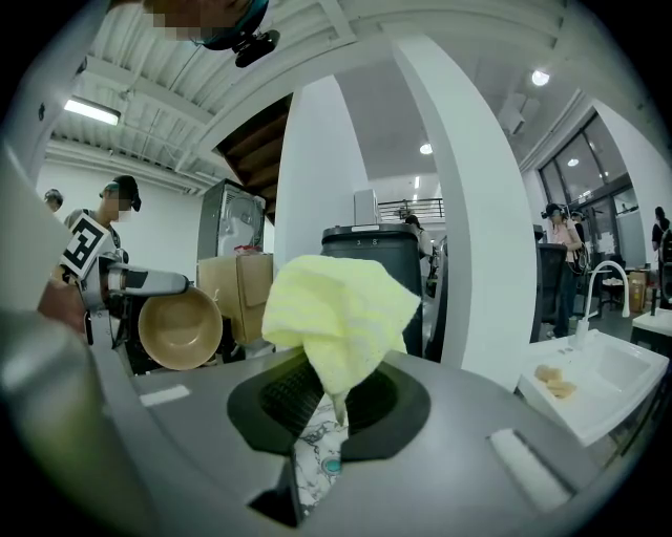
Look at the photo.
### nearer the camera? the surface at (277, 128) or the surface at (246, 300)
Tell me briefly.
It's the surface at (246, 300).

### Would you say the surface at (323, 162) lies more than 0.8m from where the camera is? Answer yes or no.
Yes.

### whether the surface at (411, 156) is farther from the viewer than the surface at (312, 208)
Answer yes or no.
Yes.

